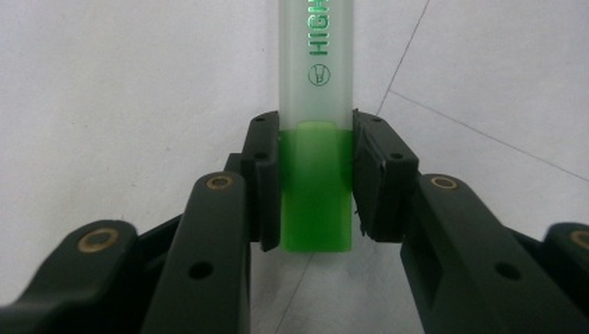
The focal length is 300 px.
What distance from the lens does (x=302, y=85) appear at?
0.290 ft

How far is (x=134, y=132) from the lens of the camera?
108 millimetres

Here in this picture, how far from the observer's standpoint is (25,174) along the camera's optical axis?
0.356ft

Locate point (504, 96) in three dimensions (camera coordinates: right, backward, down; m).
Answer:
(0.075, -0.107, -0.025)

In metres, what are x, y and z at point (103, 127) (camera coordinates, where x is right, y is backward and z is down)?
(-0.069, -0.108, -0.014)

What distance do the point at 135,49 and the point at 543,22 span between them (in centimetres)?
14.6

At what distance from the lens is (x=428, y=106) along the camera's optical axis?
0.107m

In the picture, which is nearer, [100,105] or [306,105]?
[306,105]

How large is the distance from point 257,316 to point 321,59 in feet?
0.292

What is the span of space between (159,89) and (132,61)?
0.046 ft

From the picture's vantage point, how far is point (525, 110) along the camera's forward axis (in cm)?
10.6

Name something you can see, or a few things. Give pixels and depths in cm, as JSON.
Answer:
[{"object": "highlighter", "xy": [316, 84], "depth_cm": 8.9}]

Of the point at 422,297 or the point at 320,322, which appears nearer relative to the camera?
the point at 422,297

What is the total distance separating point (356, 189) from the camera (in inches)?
3.60

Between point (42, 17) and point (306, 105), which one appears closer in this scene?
point (306, 105)

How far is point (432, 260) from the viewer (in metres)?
0.069

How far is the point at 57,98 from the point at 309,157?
0.095 metres

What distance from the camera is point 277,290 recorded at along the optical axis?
0.107 metres
